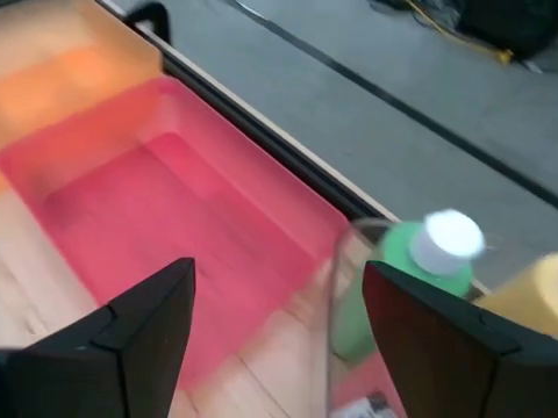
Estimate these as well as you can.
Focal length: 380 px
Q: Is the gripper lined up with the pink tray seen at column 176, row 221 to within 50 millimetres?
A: No.
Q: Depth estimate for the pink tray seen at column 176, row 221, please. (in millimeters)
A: 372
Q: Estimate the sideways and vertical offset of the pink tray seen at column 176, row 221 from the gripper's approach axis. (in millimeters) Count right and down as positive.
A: [-80, 84]
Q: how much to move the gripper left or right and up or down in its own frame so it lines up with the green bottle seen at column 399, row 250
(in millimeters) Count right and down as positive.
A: [72, 36]
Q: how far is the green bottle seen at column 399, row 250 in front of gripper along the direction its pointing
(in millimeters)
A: 88
